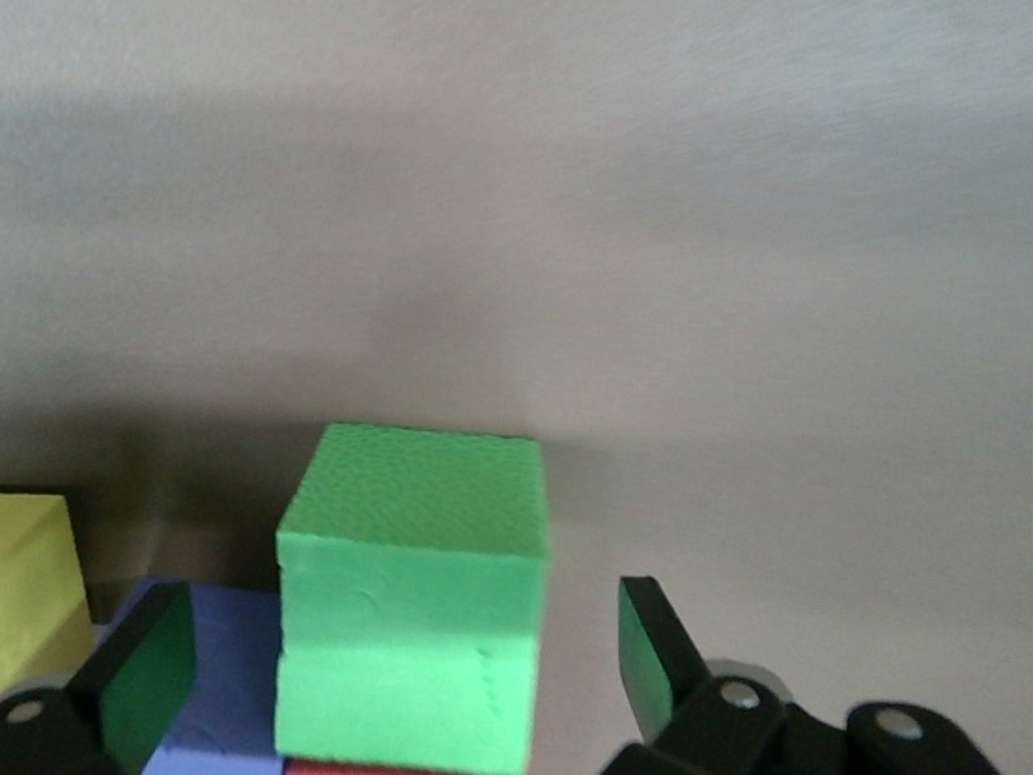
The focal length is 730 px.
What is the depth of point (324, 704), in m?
0.161
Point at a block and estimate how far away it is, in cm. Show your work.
Position in the image: (415, 531)
Opposite edges: (282, 587), (542, 610)
Span in pixels = sqrt((542 - 282)**2 + (610 - 587)**2) = 261 px
Physical span ~ 5.5 cm
Depth = focal length * physical span / span in pixels = 730 * 5.5 / 261 = 15.4 cm
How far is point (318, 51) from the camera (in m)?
0.180
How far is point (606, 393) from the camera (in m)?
0.202
